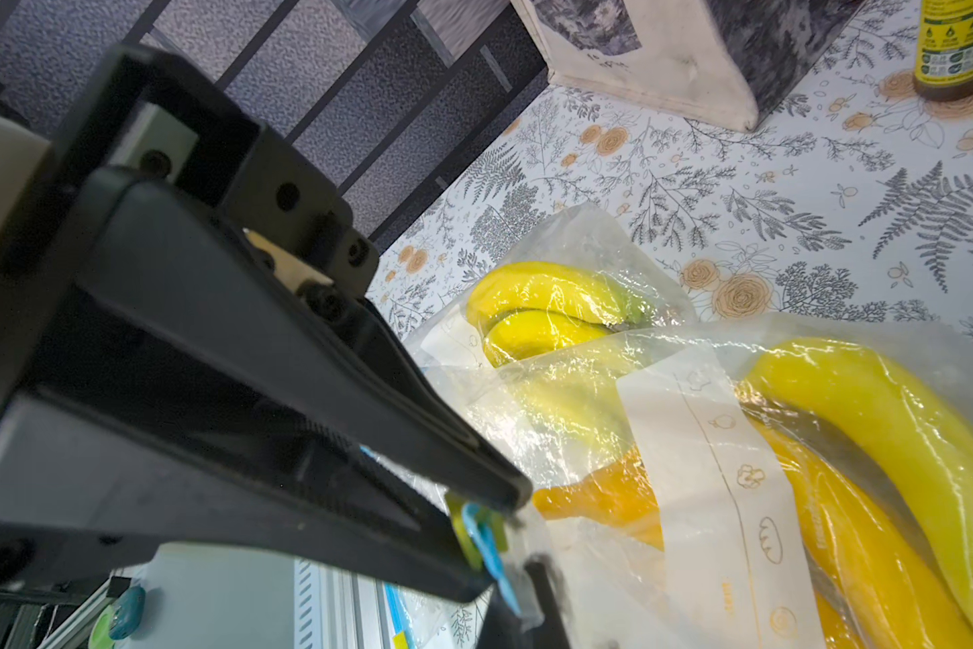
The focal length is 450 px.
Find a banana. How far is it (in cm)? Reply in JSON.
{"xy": [586, 296], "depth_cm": 32.8}
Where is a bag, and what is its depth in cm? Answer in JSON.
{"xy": [689, 19], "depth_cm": 37.3}
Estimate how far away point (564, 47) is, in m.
0.546
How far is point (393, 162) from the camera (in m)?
0.708
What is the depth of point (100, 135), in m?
0.086
